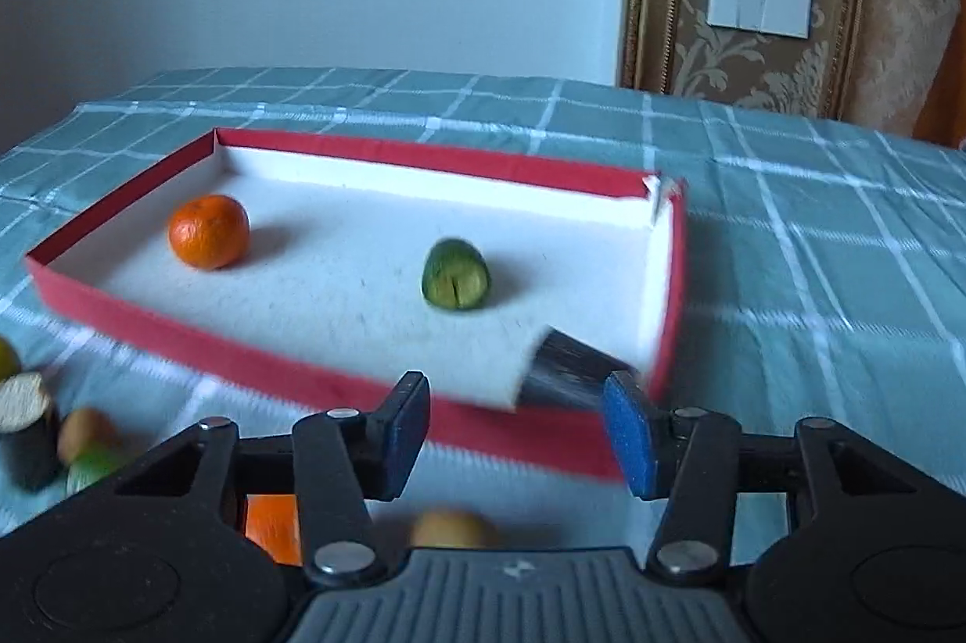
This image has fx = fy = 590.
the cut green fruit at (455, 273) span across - 1.2 inches.
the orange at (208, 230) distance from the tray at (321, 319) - 3.2 inches.
